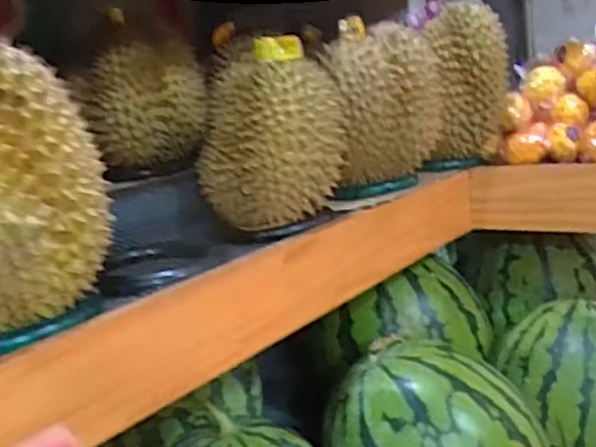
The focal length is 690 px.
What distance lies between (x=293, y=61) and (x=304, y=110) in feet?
0.255

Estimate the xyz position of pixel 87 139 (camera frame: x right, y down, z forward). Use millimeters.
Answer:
(-178, -71, 579)

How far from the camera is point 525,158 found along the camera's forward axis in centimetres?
114.8

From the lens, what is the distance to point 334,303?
86.0 centimetres

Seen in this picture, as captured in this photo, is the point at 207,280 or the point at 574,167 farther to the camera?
the point at 574,167

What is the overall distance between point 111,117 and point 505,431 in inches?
24.38

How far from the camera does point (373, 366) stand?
0.865m

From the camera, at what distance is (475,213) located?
1.159 meters

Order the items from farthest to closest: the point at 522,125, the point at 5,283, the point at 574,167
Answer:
the point at 522,125 → the point at 574,167 → the point at 5,283

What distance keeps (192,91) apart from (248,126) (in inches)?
7.87

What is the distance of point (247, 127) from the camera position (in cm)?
77.8

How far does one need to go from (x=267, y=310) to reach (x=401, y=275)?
1.331ft

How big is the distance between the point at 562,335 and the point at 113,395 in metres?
0.662

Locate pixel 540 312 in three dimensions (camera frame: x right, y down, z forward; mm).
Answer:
(361, 132, 1042)

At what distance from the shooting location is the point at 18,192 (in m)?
0.509

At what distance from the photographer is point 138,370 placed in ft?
1.943

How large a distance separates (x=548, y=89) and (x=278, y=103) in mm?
597

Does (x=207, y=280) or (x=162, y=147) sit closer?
(x=207, y=280)

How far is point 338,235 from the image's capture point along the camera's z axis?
33.24 inches

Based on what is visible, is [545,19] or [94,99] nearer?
[94,99]

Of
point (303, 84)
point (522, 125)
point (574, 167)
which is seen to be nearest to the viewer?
point (303, 84)

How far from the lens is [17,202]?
1.661 ft

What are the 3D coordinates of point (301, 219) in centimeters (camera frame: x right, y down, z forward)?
(0.4, -0.4, 84.9)
